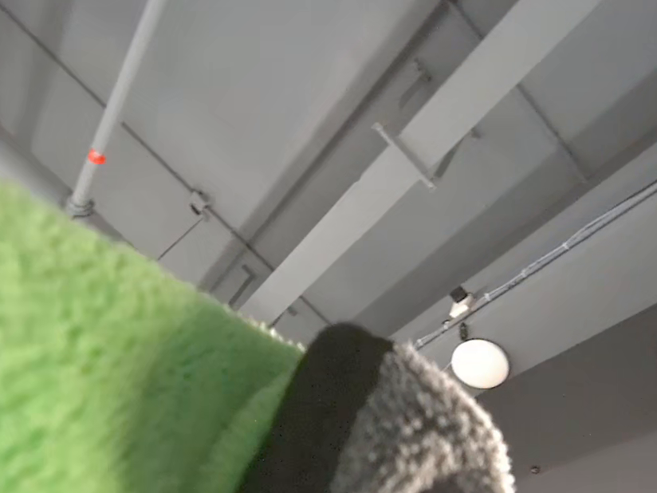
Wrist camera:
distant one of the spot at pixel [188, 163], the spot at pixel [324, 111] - the spot at pixel [188, 163]
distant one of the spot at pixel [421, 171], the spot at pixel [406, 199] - the spot at pixel [406, 199]
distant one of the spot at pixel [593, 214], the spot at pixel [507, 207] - the spot at pixel [507, 207]
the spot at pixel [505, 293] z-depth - 1.90 m
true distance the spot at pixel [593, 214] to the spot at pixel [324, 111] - 1.15 m
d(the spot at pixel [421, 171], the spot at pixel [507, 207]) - 0.63 m
